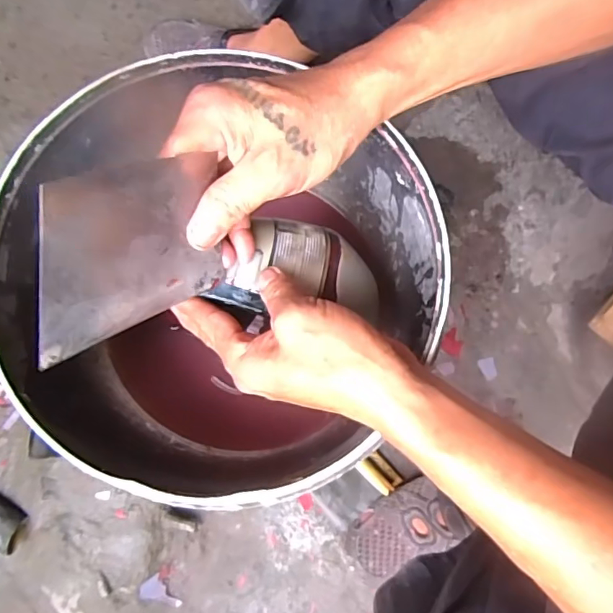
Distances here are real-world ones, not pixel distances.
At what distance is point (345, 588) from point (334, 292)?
46.0 centimetres

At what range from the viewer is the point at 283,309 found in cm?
26.9

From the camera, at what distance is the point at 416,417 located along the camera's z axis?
250mm

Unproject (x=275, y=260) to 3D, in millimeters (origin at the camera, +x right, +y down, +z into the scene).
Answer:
(-21, -31, 334)

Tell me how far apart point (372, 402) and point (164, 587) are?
522 mm

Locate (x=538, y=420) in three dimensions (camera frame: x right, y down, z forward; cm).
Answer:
(30.9, 15.3, 65.9)

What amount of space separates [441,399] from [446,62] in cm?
18.4

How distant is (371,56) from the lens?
264 millimetres

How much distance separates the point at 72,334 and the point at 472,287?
1.871ft

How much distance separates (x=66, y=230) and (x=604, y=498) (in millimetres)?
275

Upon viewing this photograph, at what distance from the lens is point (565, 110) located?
402 mm

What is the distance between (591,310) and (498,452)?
541 mm

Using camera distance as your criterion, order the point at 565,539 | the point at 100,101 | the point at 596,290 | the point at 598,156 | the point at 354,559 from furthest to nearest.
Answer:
the point at 596,290 > the point at 354,559 > the point at 598,156 > the point at 100,101 > the point at 565,539

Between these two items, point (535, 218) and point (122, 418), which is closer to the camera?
point (122, 418)

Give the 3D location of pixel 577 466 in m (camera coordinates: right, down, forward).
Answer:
(0.137, 0.081, 0.250)

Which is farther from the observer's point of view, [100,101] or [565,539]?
[100,101]

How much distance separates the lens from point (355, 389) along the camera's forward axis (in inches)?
10.12

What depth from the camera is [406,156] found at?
1.116 ft

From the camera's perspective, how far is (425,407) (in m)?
0.253

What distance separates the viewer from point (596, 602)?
8.56 inches

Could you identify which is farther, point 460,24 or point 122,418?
point 122,418

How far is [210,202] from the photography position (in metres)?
0.272

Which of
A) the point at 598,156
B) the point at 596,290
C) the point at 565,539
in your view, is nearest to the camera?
the point at 565,539
